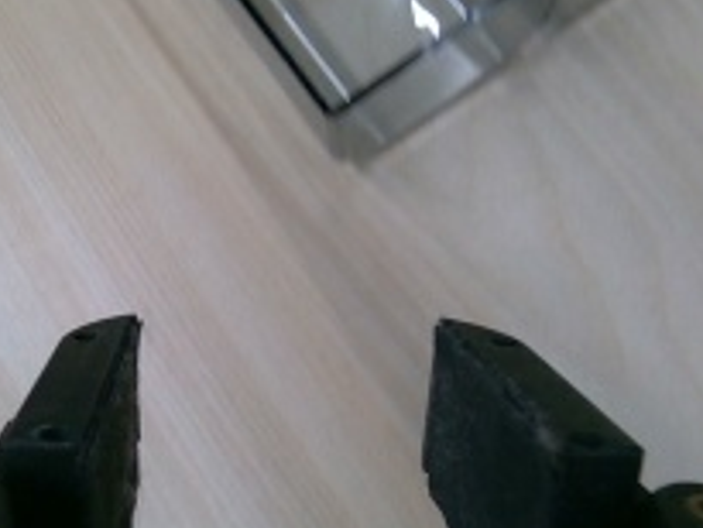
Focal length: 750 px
how far away is the spot at <114, 77> from the camera in this shot
Give it in centimeters. Answer in JSON. -> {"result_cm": 20.9}
What's the distance from my viewpoint to the spot at <15, 166>, in centimeters? Answer in JSON. -> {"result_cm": 20.5}
how far away is the spot at <567, 221> from the camera in this shot
Give it in centimeters. Answer in JSON. -> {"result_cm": 20.1}
need distance the spot at <420, 457> to the spot at <15, 166>
Give it in centimeters. Answer in JSON. -> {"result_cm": 13.9}
Compute the depth of the spot at <197, 183> in camera coordinates. Give it in centimeters. Answer in JSON. -> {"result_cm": 20.4}
How far from the camera would you say the spot at <330, 324> is, in centimeters? Answer in JSON. -> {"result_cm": 19.7}
